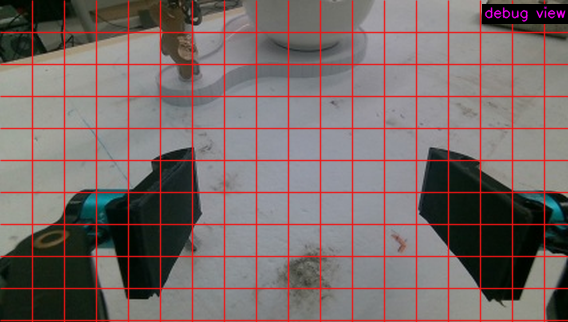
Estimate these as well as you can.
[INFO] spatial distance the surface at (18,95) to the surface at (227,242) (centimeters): 24.9
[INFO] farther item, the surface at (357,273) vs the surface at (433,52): surface at (433,52)
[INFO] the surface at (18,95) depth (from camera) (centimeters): 25.5
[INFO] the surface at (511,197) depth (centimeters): 6.9
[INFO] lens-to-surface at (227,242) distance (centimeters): 15.6
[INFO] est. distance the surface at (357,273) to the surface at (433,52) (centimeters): 31.4
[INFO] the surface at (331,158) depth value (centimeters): 20.7
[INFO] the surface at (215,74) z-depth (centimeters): 26.6
